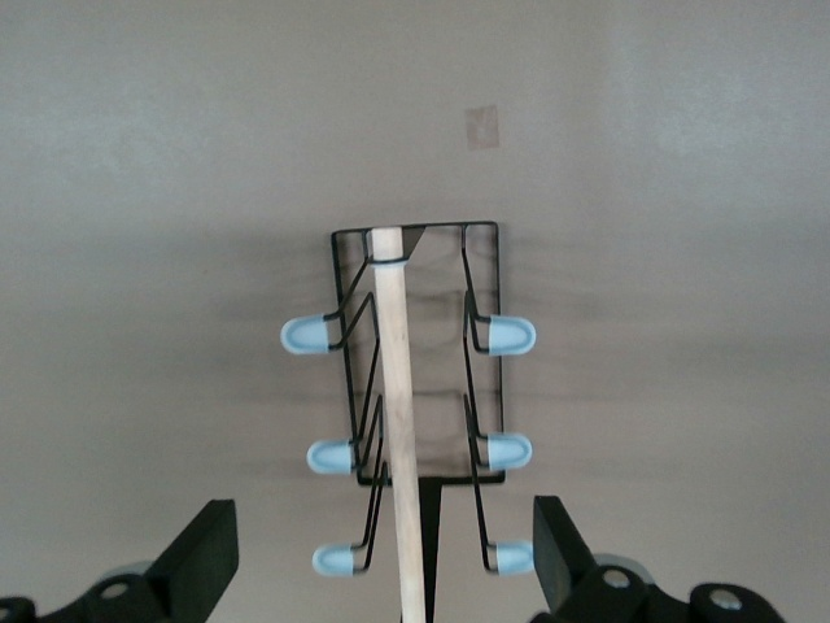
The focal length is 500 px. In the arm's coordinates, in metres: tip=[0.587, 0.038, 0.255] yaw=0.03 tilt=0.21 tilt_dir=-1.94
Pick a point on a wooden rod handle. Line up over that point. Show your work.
Wooden rod handle: pixel (400, 441)
Going straight down, the gripper lands at: (414, 386)
Gap right in the picture ~ -0.008 m
Gap up in the picture ~ -0.030 m
Picture right, in the arm's axes = (cos(yaw), sin(yaw)) = (cos(0.03), sin(0.03)) = (1.000, 0.030)
Picture up, in the arm's axes = (-sin(yaw), cos(yaw)) = (-0.030, 1.000)
Move = gap right * picture right + gap up * picture up = -0.008 * (1.000, 0.030) + (-0.030) * (-0.030, 1.000) = (-0.007, -0.030) m
Goal = tip + move = (0.587, 0.038) + (-0.007, -0.030) = (0.580, 0.008) m
Distance to move = sqrt((-0.007)**2 + (-0.030)**2) = 0.031 m
Already lined up (within 0.02 m)? 0.031 >= 0.02, so no
